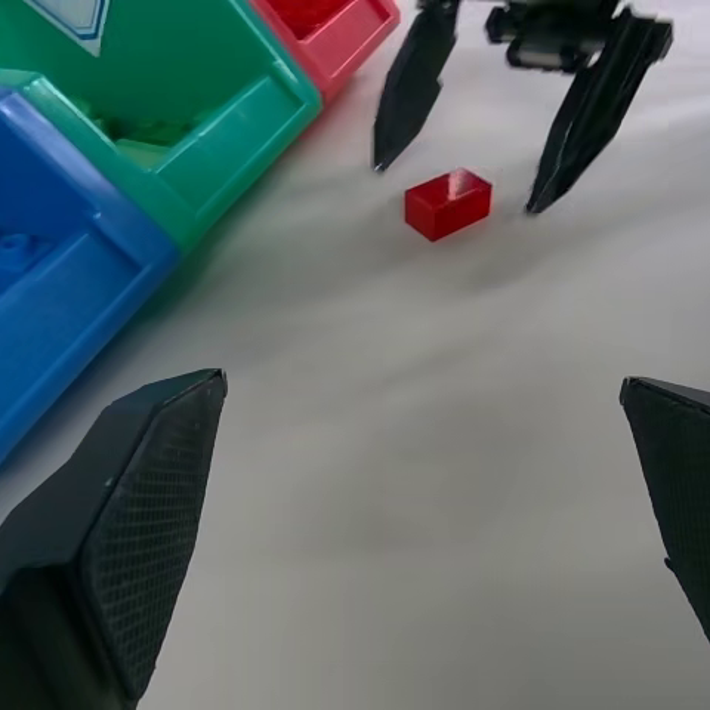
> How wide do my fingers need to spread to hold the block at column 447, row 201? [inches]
0.9 inches
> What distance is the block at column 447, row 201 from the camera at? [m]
0.231 metres
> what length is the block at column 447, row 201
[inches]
1.5 inches
